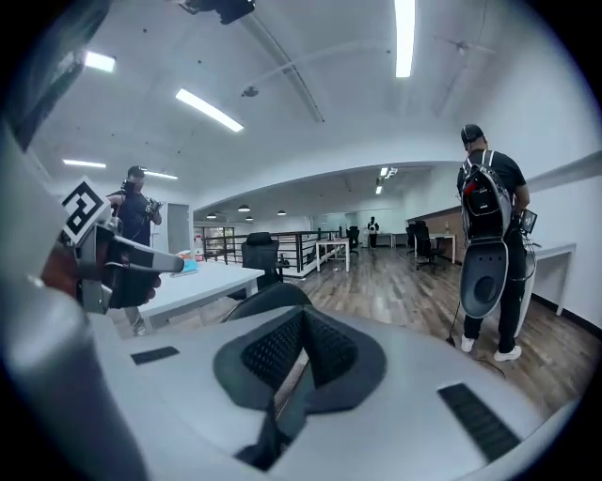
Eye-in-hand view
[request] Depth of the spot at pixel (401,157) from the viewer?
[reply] 217.3 centimeters
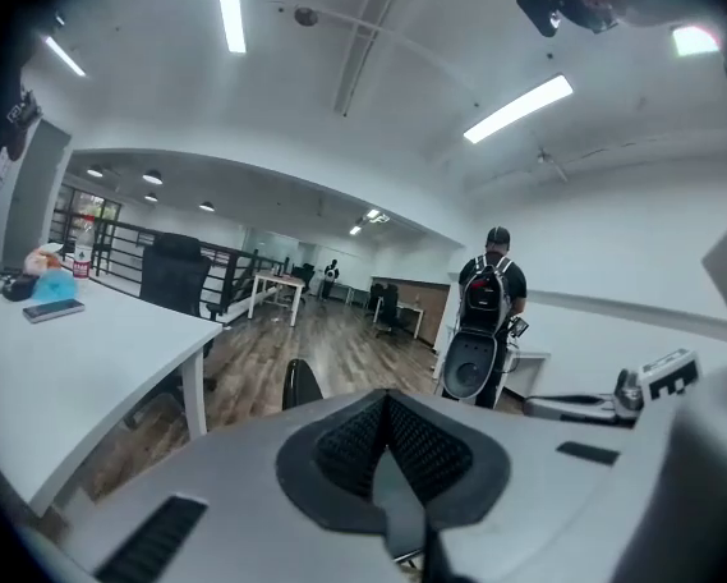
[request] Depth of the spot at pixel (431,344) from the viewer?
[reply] 403.4 centimeters
